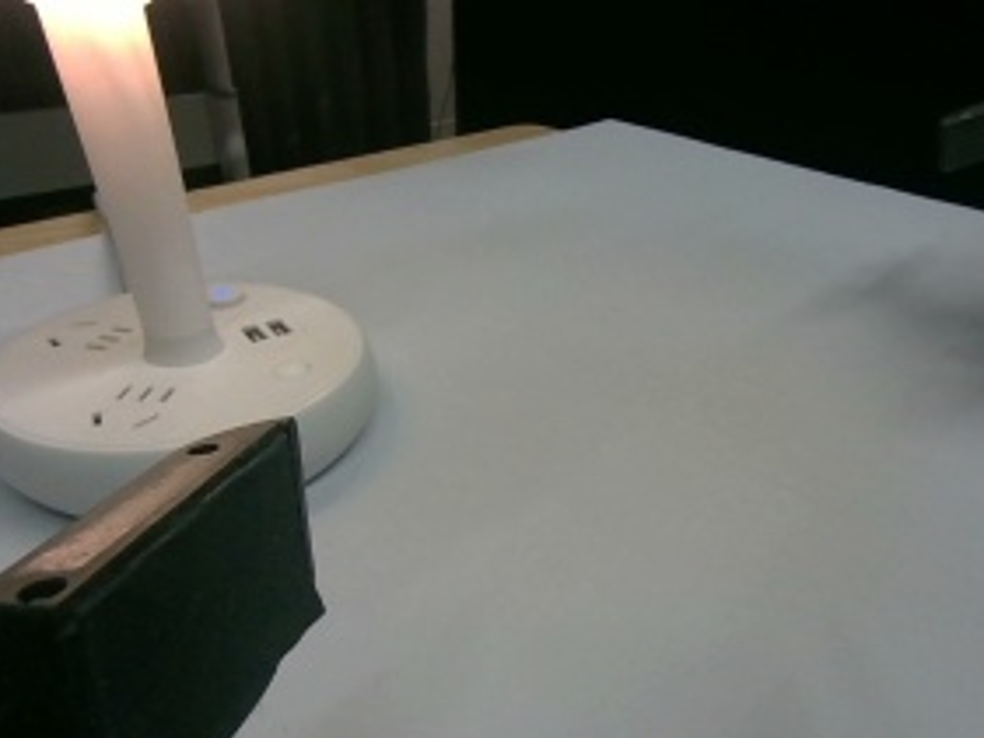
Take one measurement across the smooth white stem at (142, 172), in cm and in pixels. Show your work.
Physical span ≈ 2.2 cm
Endpoints: (96, 188), (176, 162)
Apparent span = √((176 - 96)² + (188 - 162)²) = 84 px
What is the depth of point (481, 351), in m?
0.33
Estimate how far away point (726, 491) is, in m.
0.26
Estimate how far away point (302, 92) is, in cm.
136.0
